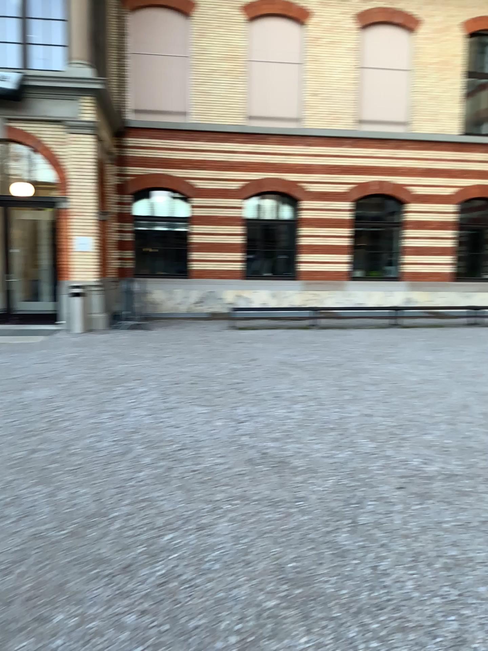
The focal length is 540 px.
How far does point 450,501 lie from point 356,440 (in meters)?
1.20

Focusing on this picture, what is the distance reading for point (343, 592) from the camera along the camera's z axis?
2.55m

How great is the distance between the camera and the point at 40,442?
4492 mm

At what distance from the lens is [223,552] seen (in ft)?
9.44

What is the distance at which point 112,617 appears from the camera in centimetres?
236

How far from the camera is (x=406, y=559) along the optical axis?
2.83 m

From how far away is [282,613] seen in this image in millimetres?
2400

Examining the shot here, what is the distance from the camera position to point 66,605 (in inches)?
96.2

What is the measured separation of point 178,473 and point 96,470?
0.60 m

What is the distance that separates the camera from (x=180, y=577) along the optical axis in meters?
2.65

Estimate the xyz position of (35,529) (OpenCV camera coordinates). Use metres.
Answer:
(-1.21, 1.23, 3.13)

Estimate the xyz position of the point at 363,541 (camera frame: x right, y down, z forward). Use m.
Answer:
(0.67, 1.25, 3.01)

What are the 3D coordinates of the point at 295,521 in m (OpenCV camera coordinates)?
(0.31, 1.22, 3.23)

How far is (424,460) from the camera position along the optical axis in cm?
420

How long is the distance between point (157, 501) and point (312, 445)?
1.56 meters
